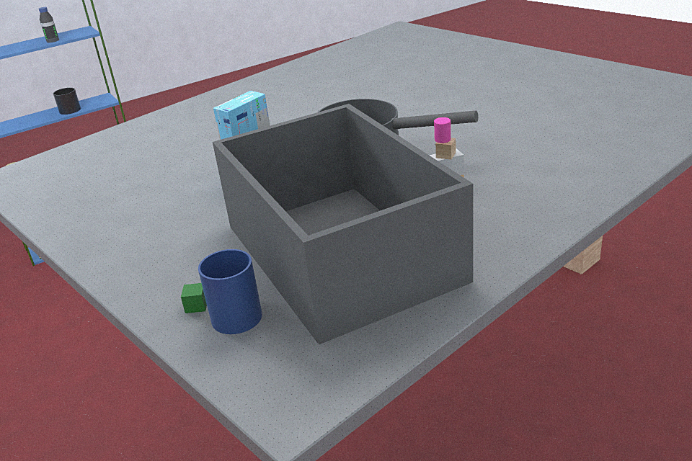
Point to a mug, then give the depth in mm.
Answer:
(231,293), 980 mm

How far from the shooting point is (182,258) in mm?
1201

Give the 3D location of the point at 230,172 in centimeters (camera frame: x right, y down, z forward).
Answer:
(-18.7, -9.4, 113.8)

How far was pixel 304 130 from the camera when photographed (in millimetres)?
1244

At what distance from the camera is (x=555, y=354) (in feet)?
7.363

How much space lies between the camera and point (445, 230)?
0.995 metres

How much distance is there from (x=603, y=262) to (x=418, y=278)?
1.836 metres

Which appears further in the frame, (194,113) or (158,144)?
(194,113)

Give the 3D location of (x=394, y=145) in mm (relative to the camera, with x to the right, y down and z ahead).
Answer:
(78, -138, 1135)

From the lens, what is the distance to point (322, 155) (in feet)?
4.214

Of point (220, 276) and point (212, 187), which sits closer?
point (220, 276)

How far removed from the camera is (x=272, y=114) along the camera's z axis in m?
1.721

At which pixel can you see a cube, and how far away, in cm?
[445, 150], 126.9 cm

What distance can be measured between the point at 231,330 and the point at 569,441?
50.99 inches

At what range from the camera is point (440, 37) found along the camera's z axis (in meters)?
2.118

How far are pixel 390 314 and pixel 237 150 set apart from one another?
40.3cm

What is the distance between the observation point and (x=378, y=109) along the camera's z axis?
1.489 meters

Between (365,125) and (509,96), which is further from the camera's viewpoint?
(509,96)

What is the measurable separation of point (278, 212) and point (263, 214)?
7.4cm
